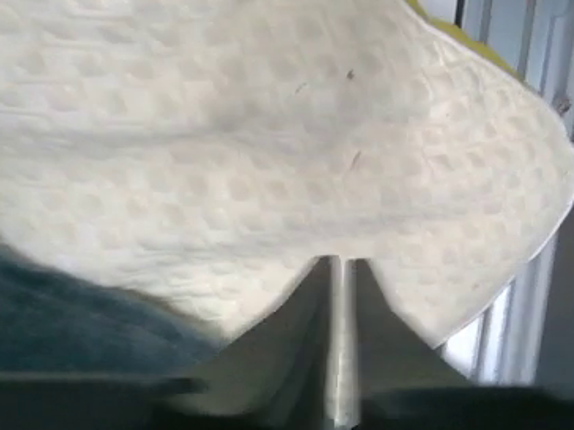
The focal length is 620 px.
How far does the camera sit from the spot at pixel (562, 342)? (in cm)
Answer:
around 41.7 cm
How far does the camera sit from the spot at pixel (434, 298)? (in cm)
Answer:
around 30.3 cm
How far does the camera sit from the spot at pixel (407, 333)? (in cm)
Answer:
around 9.6 cm
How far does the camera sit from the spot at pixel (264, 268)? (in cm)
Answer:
around 28.4 cm
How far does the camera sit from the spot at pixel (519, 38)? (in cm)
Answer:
around 36.8 cm
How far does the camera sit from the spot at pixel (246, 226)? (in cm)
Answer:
around 27.0 cm
